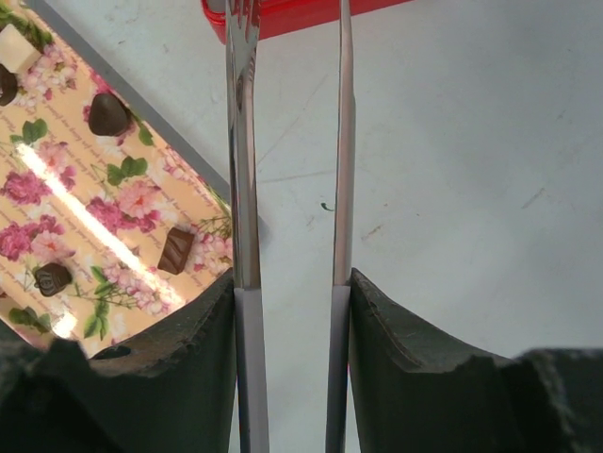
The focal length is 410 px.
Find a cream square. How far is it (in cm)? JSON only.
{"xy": [16, 54], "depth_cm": 31.9}
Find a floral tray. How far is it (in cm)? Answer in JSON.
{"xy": [64, 195], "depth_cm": 34.7}
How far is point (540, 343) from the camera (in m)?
0.368
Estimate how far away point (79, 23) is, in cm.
33.3
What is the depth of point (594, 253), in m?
0.357
